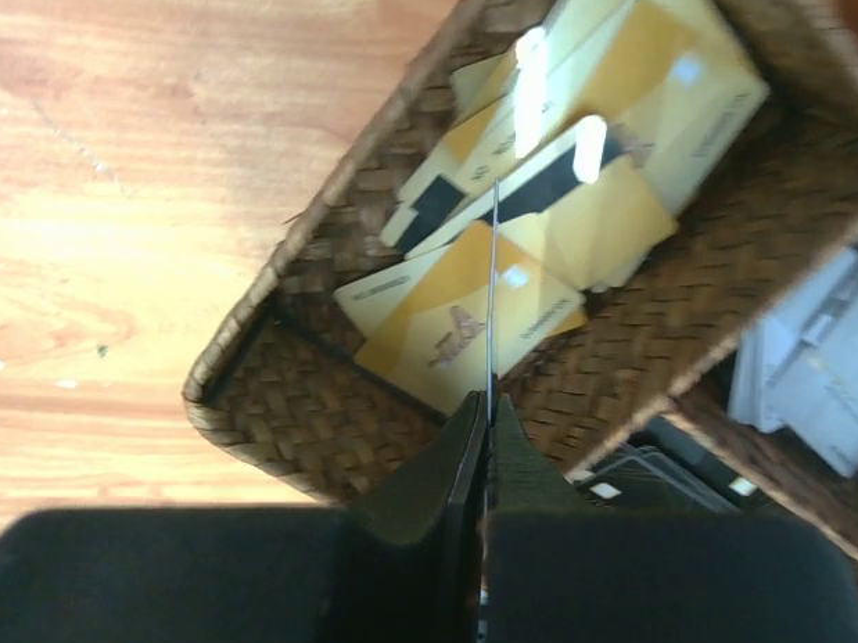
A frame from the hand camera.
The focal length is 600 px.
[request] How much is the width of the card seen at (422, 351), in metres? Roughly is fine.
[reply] 0.05m
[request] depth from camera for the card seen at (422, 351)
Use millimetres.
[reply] 246mm
